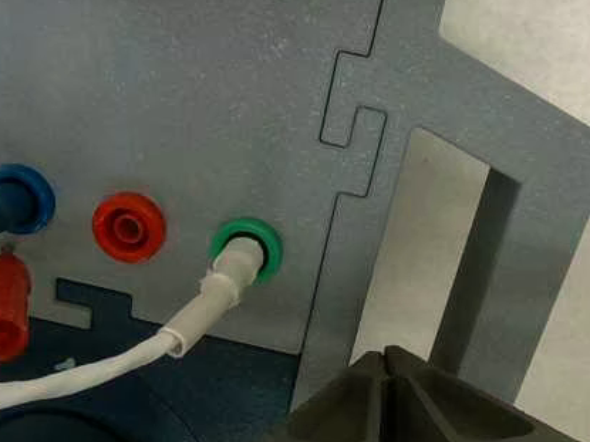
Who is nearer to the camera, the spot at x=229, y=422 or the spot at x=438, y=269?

The spot at x=229, y=422

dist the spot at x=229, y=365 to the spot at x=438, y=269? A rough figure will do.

Approx. 4 inches

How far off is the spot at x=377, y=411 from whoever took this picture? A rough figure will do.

Approx. 4 inches

